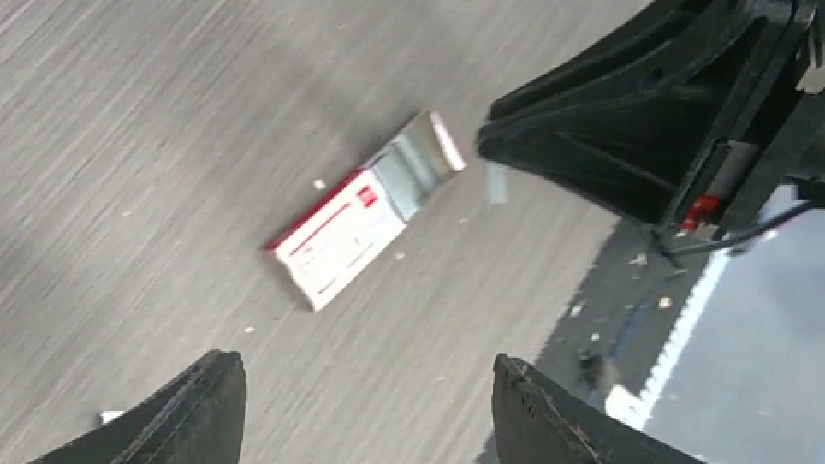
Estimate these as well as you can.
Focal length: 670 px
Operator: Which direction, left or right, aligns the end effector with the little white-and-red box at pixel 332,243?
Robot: left
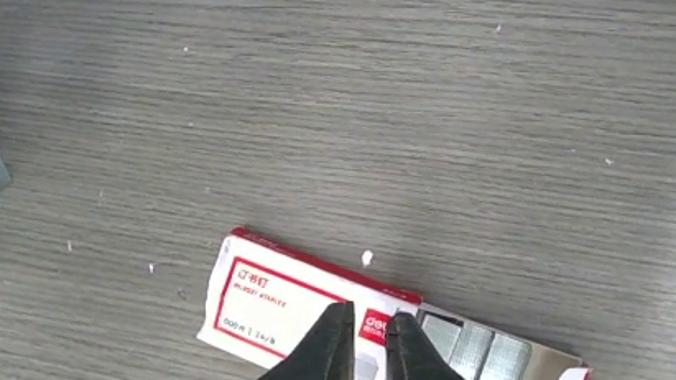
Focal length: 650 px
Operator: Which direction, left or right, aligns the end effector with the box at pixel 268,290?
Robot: left
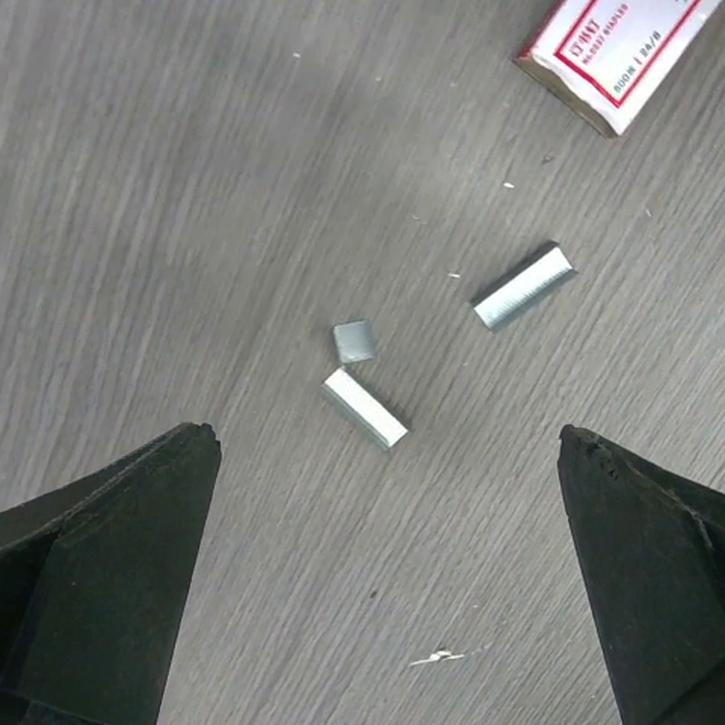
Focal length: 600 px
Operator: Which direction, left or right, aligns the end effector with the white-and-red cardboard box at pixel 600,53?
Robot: right
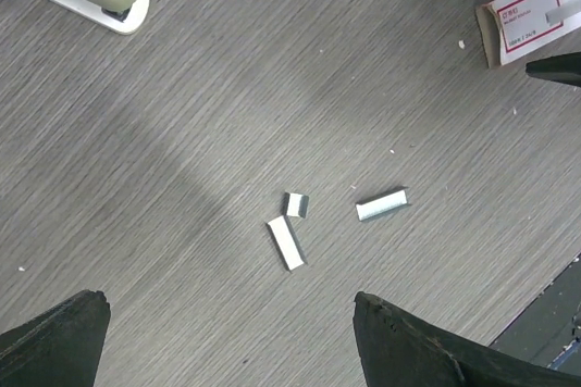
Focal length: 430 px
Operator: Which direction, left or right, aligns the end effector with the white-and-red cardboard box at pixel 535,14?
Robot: right
